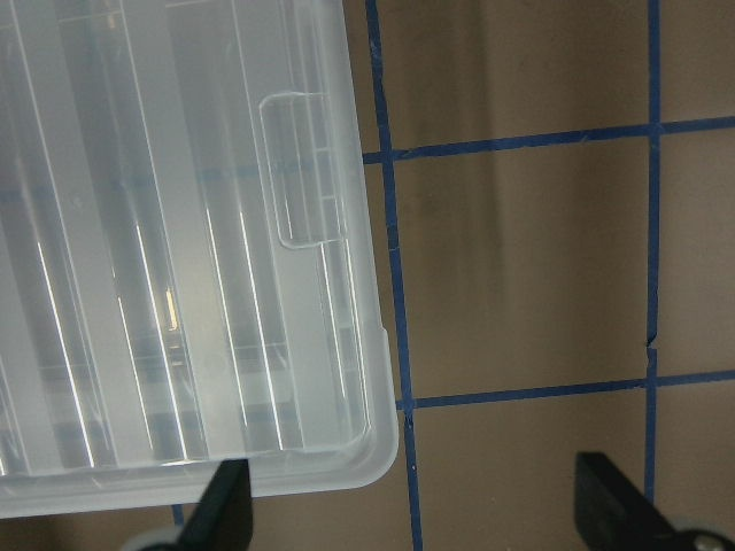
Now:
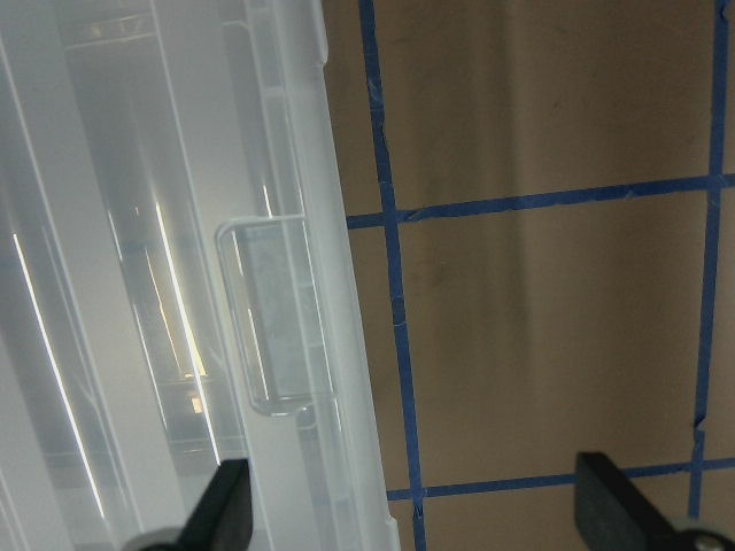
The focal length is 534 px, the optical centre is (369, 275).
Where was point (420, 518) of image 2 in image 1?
[411, 427]
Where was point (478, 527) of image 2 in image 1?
[461, 437]
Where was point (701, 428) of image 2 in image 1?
[653, 347]
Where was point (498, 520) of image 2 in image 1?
[479, 431]
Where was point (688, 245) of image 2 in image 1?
[634, 183]
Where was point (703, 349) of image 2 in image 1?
[651, 275]
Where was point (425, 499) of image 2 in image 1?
[415, 410]
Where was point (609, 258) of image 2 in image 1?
[569, 194]
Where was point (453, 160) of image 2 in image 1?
[438, 108]
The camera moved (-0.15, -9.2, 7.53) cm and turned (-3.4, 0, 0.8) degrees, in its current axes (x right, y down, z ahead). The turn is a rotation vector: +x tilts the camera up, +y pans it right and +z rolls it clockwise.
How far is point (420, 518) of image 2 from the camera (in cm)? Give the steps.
In image 1: (411, 427)
Lens distortion: small
Corrected for the turn = (411, 427) rotated by (3.4, 0, -0.8) degrees = (412, 393)
Shift in y = 393 - 518 = -125 px
Pixels from centre = 393 - 275 = 118 px
Depth = (focal length · move down - pixels from centre · move ahead) / shift = (534 · (-9.2) - 118 · 7.53) / (-125) = (-4912.8 - 888.54) / (-125) = -5801.34 / (-125) = 46.4 cm
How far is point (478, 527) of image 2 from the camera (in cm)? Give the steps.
In image 1: (461, 437)
Lens distortion: small
Corrected for the turn = (461, 437) rotated by (3.4, 0, -0.8) degrees = (462, 402)
Shift in y = 402 - 527 = -125 px
Pixels from centre = 402 - 275 = 127 px
Depth = (focal length · move down - pixels from centre · move ahead) / shift = (534 · (-9.2) - 127 · 7.53) / (-125) = (-4912.8 - 956.31) / (-125) = -5869.11 / (-125) = 47.0 cm
